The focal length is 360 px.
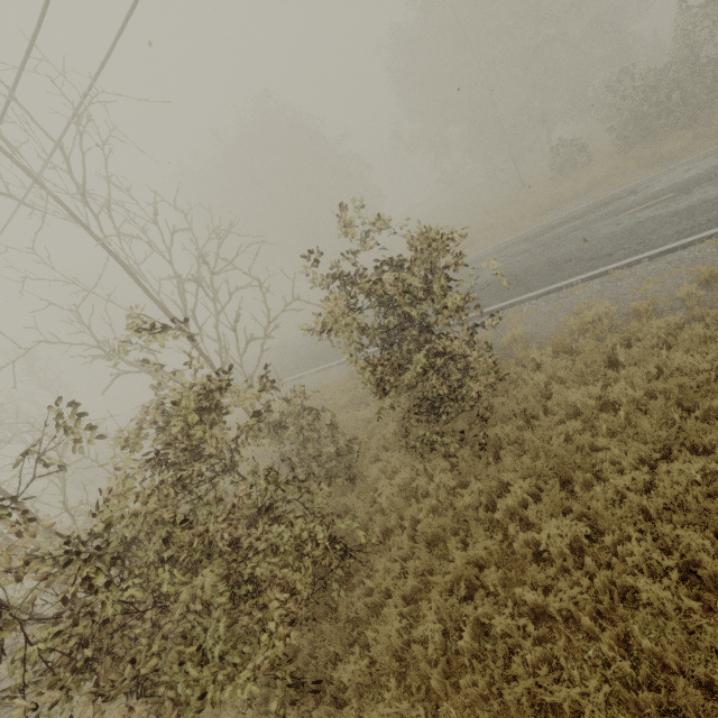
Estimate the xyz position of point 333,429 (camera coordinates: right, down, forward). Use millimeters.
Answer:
(-651, 1808, 9258)

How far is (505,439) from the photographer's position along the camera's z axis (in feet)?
24.7

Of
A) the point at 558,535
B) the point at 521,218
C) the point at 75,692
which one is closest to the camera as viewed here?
the point at 75,692

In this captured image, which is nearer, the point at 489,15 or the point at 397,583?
the point at 397,583

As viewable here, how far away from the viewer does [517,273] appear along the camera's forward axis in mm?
13633

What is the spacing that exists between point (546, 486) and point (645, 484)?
1364mm

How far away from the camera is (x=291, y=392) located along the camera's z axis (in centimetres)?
902

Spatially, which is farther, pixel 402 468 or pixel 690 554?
pixel 402 468

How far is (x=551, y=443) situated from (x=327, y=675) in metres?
5.37

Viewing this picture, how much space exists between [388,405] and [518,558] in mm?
3672

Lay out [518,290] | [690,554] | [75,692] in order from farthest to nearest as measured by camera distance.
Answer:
[518,290], [690,554], [75,692]

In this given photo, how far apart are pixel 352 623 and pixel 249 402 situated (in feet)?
14.6

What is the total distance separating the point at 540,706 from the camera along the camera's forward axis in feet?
13.9

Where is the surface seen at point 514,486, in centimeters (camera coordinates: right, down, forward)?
(277, 227, 640)

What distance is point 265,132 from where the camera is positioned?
30.2m

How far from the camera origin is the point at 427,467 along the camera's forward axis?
25.5 ft

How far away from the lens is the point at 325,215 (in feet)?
111

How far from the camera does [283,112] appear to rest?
3278 cm

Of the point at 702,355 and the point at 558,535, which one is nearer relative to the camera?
the point at 558,535

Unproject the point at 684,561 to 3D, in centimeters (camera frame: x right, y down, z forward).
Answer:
(408, 254, 450)

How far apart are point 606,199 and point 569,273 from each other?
21.0 ft
